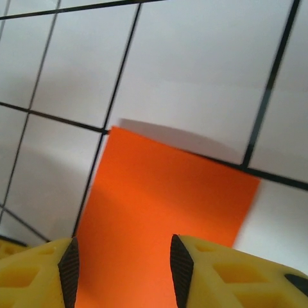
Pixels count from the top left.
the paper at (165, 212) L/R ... Right
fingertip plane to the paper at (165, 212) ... 5.4 cm
